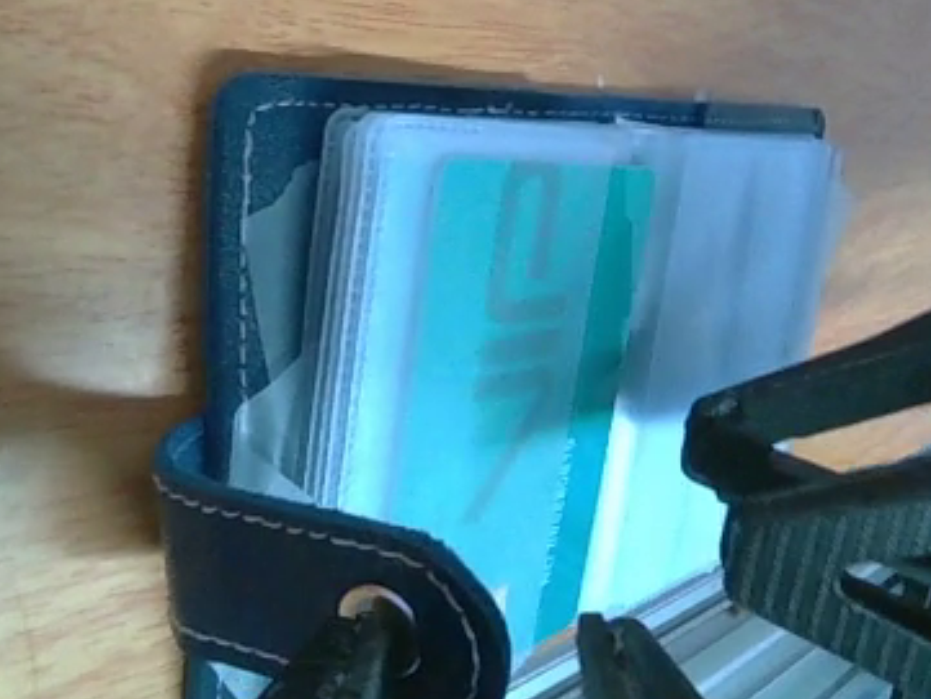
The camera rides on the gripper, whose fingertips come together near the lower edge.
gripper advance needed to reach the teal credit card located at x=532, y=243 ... 0.066 m
